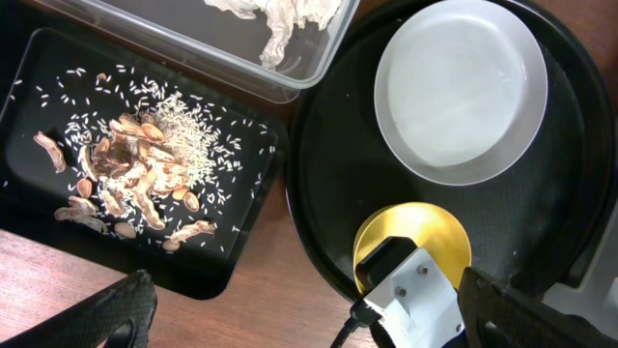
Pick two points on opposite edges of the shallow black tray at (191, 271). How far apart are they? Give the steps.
True size ≈ 19.5 cm
Opposite edges: (71, 253), (150, 62)
Size in the image = sqrt((150 - 71)^2 + (253 - 62)^2) = 207 px
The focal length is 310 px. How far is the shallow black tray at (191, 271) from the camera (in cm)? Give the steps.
Depth = focal length * true size / size in the image = 310 * 19.5 / 207 = 29.2 cm
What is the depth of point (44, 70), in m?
0.290
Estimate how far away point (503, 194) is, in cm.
35.8
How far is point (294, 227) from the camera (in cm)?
31.7
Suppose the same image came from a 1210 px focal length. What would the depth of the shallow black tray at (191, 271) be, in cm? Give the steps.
Depth = focal length * true size / size in the image = 1210 * 19.5 / 207 = 114.0 cm
